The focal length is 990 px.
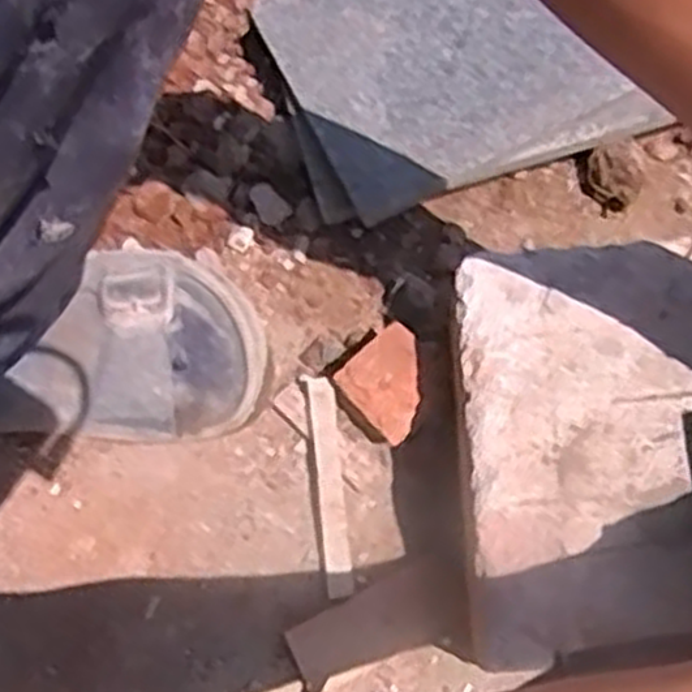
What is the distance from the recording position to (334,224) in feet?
1.977

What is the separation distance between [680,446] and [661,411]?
0.061 feet

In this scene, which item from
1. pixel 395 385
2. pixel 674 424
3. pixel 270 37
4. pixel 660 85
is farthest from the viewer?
pixel 270 37

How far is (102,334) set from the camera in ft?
1.774

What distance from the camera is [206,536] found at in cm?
54.4

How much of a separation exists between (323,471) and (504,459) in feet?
0.409

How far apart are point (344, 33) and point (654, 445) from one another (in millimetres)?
310

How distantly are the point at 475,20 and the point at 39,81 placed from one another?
0.399m

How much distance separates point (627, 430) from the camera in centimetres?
45.0

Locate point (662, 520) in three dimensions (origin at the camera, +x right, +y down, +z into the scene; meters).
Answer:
(0.143, 0.079, 0.436)

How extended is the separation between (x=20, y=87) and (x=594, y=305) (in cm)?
30.5

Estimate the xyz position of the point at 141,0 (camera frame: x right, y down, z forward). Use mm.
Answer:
(-48, -81, 238)

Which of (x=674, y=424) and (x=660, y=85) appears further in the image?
(x=674, y=424)

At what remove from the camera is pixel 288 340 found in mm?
588

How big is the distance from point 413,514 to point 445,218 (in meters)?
0.185

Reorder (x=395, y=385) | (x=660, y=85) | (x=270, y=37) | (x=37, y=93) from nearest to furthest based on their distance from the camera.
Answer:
(x=37, y=93) < (x=660, y=85) < (x=395, y=385) < (x=270, y=37)

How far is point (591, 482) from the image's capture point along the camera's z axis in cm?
44.2

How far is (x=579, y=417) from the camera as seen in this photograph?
1.490 feet

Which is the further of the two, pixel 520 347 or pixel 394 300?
pixel 394 300

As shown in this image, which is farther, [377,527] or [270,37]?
[270,37]

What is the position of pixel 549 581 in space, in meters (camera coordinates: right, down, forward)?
(0.092, 0.106, 0.437)

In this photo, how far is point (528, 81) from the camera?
0.578 m

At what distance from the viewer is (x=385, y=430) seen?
53.1cm
